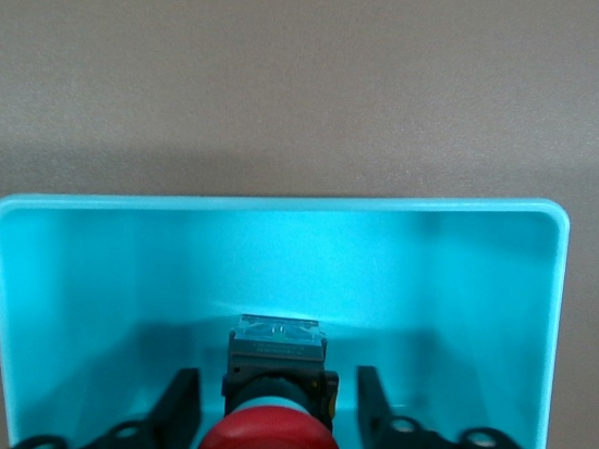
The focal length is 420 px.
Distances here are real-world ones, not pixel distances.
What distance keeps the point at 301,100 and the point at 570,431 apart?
0.653ft

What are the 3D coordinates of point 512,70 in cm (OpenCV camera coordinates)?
(8.6, -6.3, 16.9)

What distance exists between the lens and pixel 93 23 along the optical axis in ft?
0.534

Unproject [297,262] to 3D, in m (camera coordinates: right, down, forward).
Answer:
(-0.001, 0.017, 0.184)

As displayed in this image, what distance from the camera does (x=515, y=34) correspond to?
6.57 inches

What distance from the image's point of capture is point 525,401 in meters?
0.122

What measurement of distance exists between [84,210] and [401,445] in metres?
0.118

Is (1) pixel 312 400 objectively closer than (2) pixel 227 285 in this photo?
Yes

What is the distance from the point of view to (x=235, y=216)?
0.180 metres

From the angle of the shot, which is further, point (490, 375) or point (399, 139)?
point (399, 139)

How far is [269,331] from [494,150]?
0.391 feet

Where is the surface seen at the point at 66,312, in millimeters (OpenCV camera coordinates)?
(-72, 27, 130)

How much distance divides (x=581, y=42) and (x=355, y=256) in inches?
4.95

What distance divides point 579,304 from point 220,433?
0.167 m

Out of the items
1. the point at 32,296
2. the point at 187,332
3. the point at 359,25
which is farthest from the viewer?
the point at 187,332

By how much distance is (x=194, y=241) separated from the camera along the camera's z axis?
18.1 cm

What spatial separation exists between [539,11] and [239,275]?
0.535ft

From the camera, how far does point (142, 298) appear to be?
182mm

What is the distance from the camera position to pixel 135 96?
0.168 meters

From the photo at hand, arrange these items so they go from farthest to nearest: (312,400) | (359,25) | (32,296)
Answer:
(359,25)
(312,400)
(32,296)

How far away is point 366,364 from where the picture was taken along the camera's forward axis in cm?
19.3

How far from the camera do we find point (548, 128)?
174 mm

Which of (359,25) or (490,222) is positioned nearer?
(490,222)
